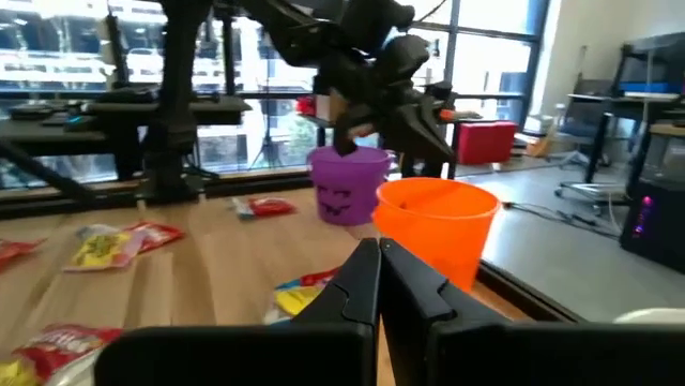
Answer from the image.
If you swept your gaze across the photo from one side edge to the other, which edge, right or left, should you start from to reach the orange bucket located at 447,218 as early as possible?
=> Right
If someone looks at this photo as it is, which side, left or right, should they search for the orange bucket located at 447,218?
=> Right
